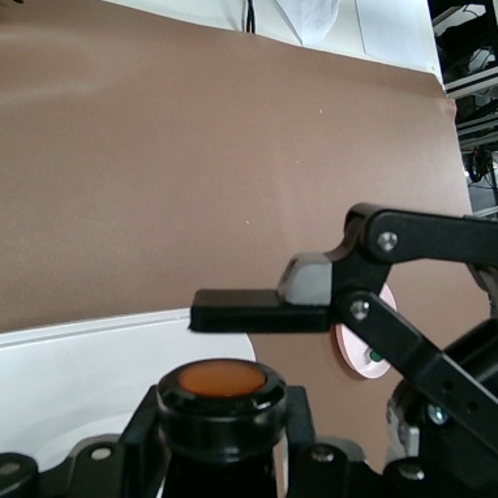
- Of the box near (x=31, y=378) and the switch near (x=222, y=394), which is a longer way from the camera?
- I think the box.
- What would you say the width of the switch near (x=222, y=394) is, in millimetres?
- About 33 mm, judging by the image.
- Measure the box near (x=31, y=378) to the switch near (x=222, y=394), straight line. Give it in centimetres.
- Roughly 25.6 cm.
